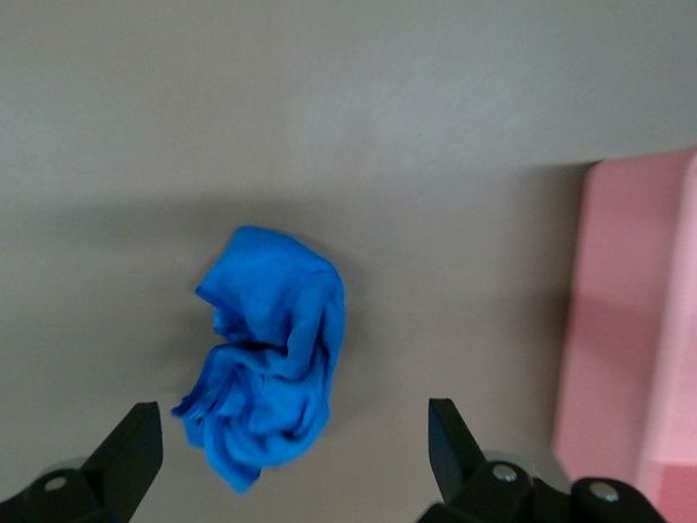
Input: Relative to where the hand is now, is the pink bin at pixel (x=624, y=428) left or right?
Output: right
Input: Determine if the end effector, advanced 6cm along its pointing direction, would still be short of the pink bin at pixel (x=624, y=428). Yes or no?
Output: yes
